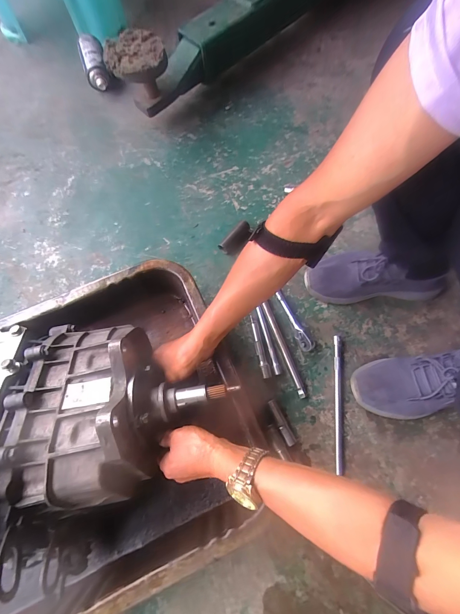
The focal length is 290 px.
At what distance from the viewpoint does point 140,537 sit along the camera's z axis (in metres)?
0.453

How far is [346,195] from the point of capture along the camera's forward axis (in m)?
0.278

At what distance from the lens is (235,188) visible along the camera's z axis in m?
0.678

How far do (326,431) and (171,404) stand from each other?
28.5cm

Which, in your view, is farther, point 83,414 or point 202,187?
point 202,187

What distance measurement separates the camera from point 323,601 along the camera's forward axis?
431 mm

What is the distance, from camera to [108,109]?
29.26 inches

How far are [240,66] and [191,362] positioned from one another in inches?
30.74

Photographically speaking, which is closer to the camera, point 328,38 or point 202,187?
point 202,187

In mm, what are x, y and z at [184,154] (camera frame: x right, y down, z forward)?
(-112, -376, 708)

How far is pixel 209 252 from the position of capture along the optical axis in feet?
2.037

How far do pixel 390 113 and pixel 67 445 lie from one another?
1.500 feet

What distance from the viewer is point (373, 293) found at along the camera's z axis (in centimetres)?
56.5

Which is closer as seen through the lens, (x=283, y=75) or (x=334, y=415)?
(x=334, y=415)

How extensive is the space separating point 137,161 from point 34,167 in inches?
9.55

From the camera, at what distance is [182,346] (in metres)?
0.422

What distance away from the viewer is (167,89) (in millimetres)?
683

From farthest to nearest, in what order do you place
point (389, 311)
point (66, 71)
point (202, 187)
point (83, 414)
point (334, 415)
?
point (66, 71), point (202, 187), point (389, 311), point (334, 415), point (83, 414)

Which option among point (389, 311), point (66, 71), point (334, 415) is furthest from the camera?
point (66, 71)

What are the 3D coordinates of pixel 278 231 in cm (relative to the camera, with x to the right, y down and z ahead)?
(5.5, -8.6, 32.6)

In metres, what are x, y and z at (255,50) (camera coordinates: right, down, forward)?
(0.065, -0.660, 0.738)

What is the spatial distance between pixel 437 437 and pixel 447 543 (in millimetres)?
376

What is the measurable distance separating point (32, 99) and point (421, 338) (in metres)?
1.095
